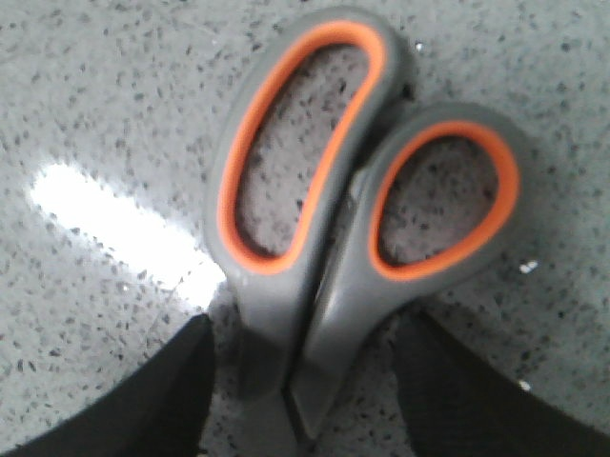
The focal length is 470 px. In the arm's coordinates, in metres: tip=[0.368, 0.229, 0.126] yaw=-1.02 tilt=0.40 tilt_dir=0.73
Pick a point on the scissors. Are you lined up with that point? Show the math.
Scissors: at (286, 315)
Where the gripper would land: (312, 342)
Error right in the picture ≈ -0.006 m
Error up in the picture ≈ 0.007 m
Picture right, in the arm's axes = (cos(yaw), sin(yaw)) = (cos(-1.02), sin(-1.02)) = (0.523, -0.852)
Picture up, in the arm's axes = (-sin(yaw), cos(yaw)) = (0.852, 0.523)
Move = error right * picture right + error up * picture up = -0.006 * (0.523, -0.852) + 0.007 * (0.852, 0.523) = (0.003, 0.009) m
New position = tip + move = (0.368, 0.229) + (0.003, 0.009) = (0.371, 0.238) m
Length of the move = sqrt(0.003^2 + 0.009^2) = 0.009 m
Lined up (within 0.02 m)? 0.009 < 0.02, so yes
